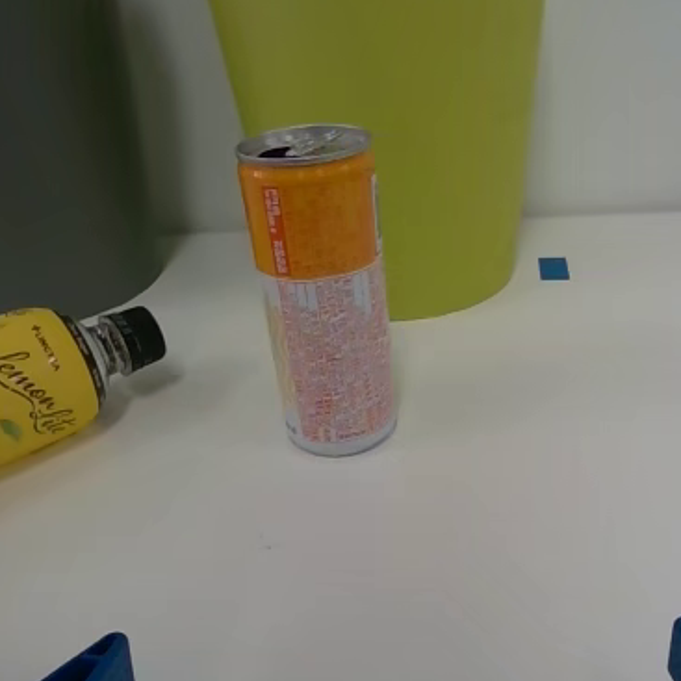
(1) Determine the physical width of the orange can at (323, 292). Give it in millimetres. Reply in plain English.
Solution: A gripper closing on the orange can at (323, 292) needs an opening of about 50 mm.
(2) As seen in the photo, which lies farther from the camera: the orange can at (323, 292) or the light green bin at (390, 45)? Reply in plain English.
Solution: Between the orange can at (323, 292) and the light green bin at (390, 45), the one lying at greater depth is the light green bin.
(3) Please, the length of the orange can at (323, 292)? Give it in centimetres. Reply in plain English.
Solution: Measured end to end, the orange can at (323, 292) is approximately 13.8 cm.
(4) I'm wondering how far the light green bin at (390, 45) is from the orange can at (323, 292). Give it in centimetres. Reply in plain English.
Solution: The light green bin at (390, 45) lies at a distance from the orange can at (323, 292) of about 14.7 cm.
